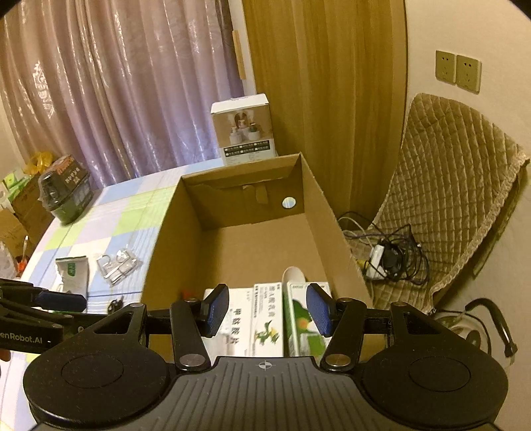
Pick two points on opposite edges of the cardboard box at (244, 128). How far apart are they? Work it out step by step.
Real span ≈ 12.8 cm
Edges: (216, 134), (271, 124)
Apparent span = sqrt((271 - 216)^2 + (134 - 124)^2) = 56 px
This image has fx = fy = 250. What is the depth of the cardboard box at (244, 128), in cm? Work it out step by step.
Distance from the camera = focal length * real span / apparent span = 250 * 12.8 / 56 = 57.1 cm
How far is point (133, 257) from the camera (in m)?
0.450
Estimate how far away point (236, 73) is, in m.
1.256
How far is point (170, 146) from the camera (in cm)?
154.7
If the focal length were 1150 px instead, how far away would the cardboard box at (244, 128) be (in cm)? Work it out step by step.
Distance from the camera = focal length * real span / apparent span = 1150 * 12.8 / 56 = 262.9 cm
